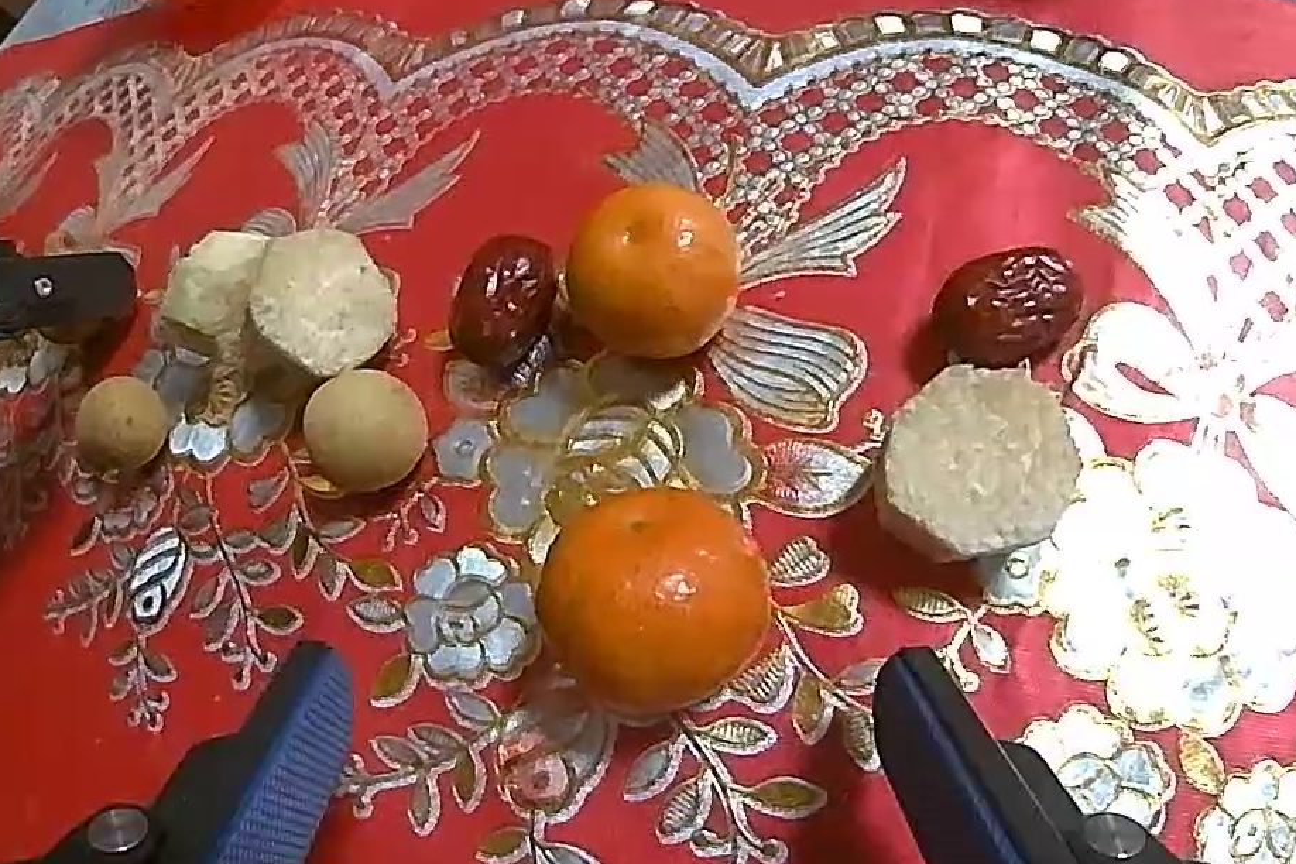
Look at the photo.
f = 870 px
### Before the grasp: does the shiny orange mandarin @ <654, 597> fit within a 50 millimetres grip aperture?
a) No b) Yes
b)

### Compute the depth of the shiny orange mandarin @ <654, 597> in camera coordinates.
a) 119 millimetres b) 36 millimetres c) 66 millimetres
a)

